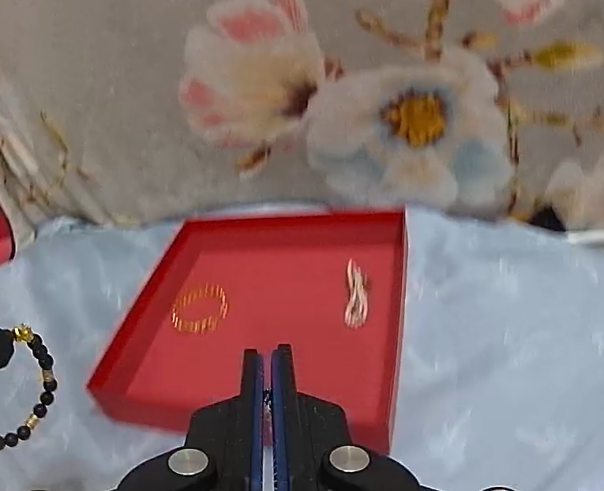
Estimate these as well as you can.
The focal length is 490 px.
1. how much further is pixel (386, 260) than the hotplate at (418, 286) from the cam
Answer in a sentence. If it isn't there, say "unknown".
unknown
2. Where in the image can you see a red tray? If it isn't there, say "unknown".
(140, 401)
